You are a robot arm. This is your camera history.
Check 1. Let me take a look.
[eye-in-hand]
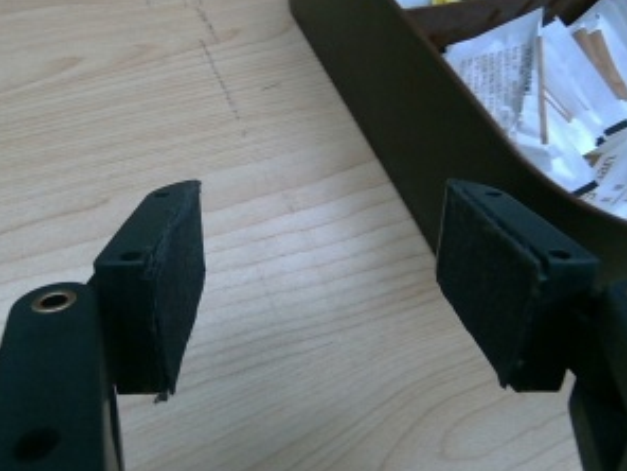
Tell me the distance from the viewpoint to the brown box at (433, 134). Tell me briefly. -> It's 6.4 inches away.
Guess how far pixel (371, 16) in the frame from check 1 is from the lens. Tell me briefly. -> Estimated at 7.1 inches.
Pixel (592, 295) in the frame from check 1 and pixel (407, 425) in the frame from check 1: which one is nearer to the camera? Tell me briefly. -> Pixel (592, 295) in the frame from check 1, by the look of it.
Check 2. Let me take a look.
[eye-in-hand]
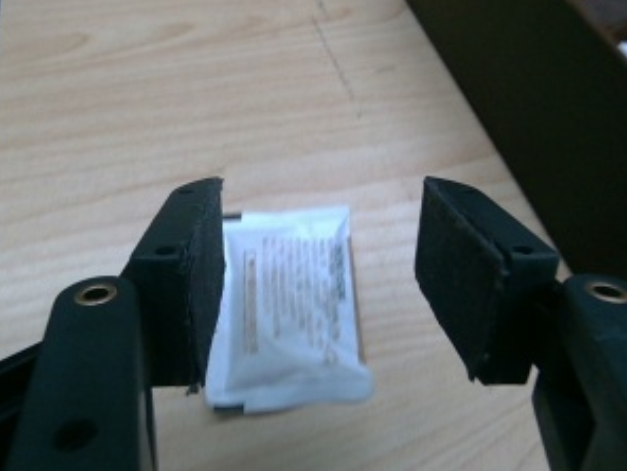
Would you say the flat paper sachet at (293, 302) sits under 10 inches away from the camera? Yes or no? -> Yes
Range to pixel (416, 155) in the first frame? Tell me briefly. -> Maybe 7.0 inches.
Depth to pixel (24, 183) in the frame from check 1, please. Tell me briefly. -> I'd estimate 7.1 inches.
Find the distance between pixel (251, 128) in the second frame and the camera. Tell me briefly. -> 7.6 inches.
